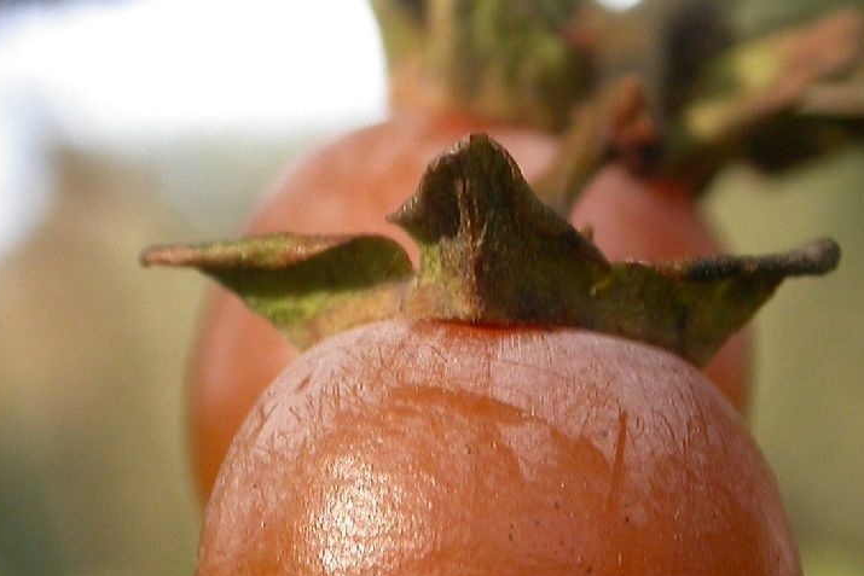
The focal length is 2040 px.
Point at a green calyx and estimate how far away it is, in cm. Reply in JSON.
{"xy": [494, 271], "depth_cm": 7.3}
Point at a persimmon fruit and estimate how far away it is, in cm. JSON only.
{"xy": [493, 569], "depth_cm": 6.7}
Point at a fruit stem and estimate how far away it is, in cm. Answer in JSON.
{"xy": [598, 143], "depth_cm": 8.5}
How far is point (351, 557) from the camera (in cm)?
6.8
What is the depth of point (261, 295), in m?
0.079
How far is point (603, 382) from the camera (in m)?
0.071
